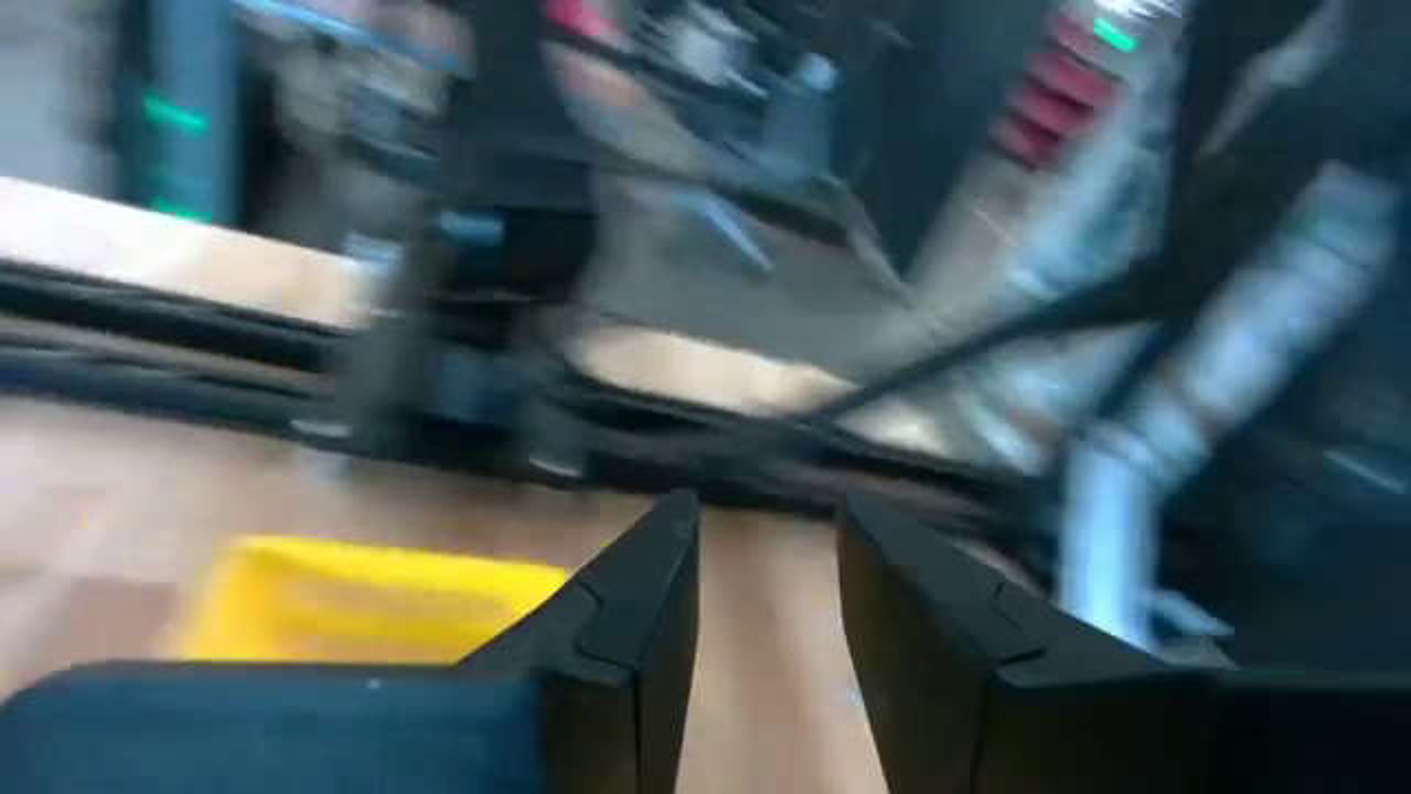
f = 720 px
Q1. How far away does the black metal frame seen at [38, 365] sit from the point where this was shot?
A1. Looks like 307 millimetres.

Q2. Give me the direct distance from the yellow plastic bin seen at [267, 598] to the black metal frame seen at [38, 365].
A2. 183 millimetres or so.

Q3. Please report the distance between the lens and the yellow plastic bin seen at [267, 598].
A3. I'd say 233 millimetres.

